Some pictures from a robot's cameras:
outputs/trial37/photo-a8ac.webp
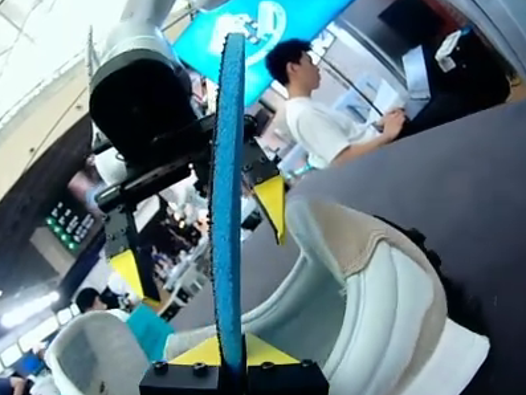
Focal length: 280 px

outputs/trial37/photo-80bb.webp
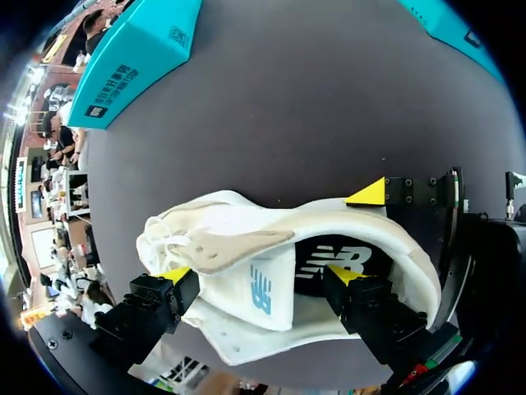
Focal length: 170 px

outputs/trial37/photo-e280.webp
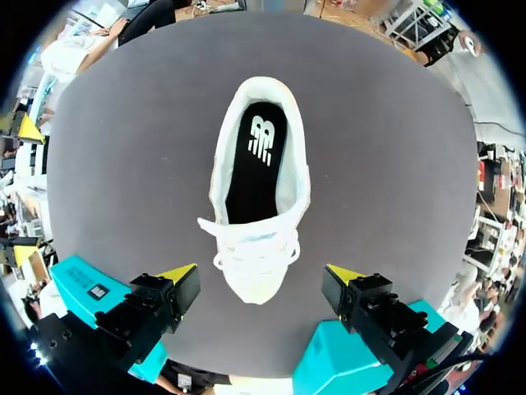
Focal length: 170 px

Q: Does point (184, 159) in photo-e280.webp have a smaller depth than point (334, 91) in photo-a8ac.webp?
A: Yes.
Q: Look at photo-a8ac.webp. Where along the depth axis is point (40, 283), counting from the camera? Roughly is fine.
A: 4.8 m.
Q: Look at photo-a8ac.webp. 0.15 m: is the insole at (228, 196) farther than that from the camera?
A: No.
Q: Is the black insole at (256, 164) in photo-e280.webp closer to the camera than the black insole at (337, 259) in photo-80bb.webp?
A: No.
